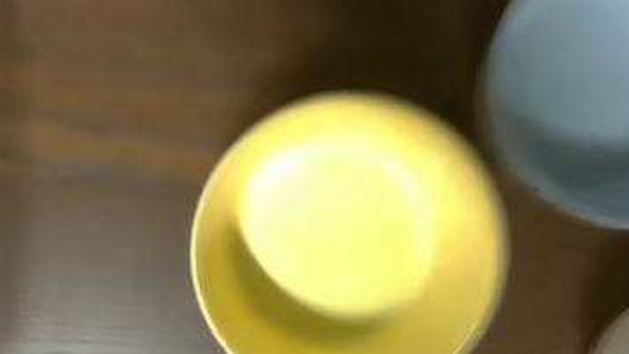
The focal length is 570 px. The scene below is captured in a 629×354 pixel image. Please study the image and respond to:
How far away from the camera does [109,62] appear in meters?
0.247

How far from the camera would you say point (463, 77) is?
0.268 m

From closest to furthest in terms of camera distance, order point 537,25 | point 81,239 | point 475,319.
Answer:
point 475,319, point 81,239, point 537,25

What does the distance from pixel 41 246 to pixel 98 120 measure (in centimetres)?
6.2

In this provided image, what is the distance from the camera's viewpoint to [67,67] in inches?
9.61

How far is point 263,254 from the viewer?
254 millimetres

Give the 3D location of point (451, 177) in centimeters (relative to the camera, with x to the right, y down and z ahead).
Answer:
(5.3, 0.1, 23.4)

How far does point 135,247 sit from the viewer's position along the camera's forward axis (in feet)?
0.811

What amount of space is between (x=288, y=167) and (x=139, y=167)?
0.066 meters

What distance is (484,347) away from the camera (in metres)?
0.268

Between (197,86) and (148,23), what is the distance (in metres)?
0.035

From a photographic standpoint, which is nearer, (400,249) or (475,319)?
(475,319)

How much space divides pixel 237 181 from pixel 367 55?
8.2 centimetres

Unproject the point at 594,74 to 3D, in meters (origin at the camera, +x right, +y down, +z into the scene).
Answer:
(0.125, -0.045, 0.276)

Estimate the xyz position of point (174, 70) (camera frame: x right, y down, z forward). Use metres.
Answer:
(-0.062, -0.047, 0.251)

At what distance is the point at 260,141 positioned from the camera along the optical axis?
22.2 cm

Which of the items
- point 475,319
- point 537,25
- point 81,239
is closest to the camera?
point 475,319

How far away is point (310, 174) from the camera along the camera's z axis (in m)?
0.256

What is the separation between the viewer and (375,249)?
0.260 metres

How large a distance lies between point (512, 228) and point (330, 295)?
0.089 m

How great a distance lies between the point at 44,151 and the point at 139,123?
1.73 inches

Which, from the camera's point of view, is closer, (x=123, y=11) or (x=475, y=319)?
(x=475, y=319)
